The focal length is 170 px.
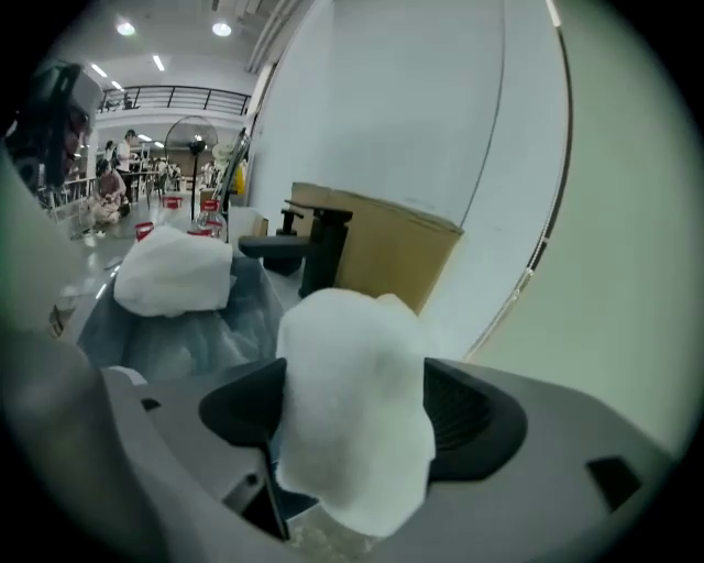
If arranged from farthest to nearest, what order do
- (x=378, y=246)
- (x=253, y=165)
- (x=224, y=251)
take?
(x=253, y=165) → (x=224, y=251) → (x=378, y=246)

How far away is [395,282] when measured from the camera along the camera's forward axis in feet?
0.827

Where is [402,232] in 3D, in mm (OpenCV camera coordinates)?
(75, -69, 237)

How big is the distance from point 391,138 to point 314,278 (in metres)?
0.309

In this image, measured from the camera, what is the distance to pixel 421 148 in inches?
8.87

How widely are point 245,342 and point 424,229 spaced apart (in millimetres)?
399

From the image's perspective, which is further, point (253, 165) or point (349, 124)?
point (253, 165)

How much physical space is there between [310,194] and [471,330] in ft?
1.643

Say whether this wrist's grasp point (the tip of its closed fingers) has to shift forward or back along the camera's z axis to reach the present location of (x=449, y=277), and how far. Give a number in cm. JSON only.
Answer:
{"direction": "forward", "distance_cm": 9.5}

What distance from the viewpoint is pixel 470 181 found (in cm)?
17.7

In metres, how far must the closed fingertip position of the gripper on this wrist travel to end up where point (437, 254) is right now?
0.173

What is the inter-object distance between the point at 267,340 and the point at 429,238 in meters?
0.368

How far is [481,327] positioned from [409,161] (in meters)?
0.283

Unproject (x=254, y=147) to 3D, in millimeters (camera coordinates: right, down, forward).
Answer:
(-950, -1279, 1232)

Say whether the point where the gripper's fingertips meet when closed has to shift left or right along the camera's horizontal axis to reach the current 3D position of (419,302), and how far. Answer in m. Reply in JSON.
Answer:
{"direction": "right", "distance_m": 0.104}

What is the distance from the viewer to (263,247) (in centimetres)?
18.2

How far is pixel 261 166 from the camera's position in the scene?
3.424 feet

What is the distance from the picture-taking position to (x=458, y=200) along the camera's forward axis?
0.645 ft

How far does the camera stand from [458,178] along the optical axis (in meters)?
0.194

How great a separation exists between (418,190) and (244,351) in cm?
44.5

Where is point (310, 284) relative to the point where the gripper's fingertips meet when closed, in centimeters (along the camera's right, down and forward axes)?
(-6.3, -4.3, 17.0)

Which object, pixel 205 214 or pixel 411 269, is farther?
pixel 205 214

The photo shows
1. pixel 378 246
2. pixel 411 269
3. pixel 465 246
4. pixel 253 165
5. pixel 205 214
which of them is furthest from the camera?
pixel 253 165

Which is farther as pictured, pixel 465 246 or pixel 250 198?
pixel 250 198

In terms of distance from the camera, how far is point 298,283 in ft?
1.100

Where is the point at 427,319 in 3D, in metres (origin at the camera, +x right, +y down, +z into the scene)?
(0.111, 0.060, 0.228)

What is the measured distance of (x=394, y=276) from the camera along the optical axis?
25.2 cm
